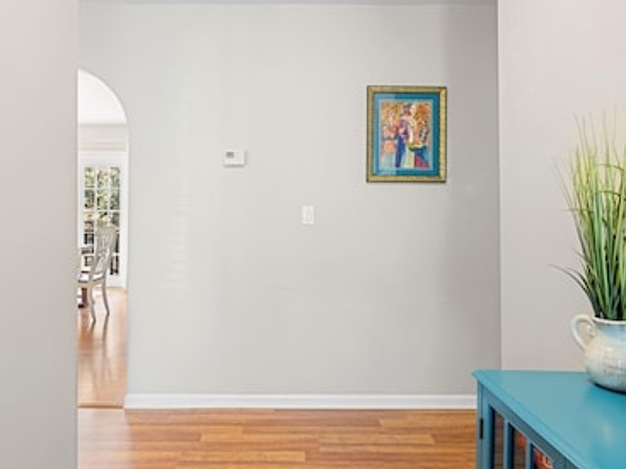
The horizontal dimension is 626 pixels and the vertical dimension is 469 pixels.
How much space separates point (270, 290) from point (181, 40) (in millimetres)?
1635

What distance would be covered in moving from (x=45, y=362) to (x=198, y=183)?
1.64 metres

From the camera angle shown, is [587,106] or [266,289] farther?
[266,289]

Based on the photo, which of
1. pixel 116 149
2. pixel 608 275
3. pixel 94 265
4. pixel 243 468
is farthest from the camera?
pixel 116 149

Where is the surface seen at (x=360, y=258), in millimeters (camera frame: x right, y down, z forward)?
(292, 144, 3368)

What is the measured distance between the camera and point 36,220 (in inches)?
69.5

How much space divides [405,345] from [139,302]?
1.67 metres

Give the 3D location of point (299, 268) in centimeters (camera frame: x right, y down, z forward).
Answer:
(-9, 21, 336)

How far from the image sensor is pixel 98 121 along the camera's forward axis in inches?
317

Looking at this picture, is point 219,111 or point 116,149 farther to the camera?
point 116,149

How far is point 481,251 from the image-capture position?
341 cm

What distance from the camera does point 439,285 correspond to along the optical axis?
3.40 metres

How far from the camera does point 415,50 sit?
3336 mm

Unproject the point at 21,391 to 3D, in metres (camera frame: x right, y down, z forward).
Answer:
(-0.92, 0.49, 1.68)

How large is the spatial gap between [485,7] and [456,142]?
0.86 metres

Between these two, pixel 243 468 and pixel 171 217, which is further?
pixel 171 217

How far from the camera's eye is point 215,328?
3.34m

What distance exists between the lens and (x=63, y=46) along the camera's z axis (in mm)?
1953

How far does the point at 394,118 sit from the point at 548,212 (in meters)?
1.69

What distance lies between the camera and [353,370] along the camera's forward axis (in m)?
3.38

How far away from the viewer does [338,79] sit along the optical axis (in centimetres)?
330

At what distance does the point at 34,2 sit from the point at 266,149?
1711 millimetres

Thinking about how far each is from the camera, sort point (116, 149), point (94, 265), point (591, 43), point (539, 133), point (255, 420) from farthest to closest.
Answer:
1. point (116, 149)
2. point (94, 265)
3. point (255, 420)
4. point (539, 133)
5. point (591, 43)
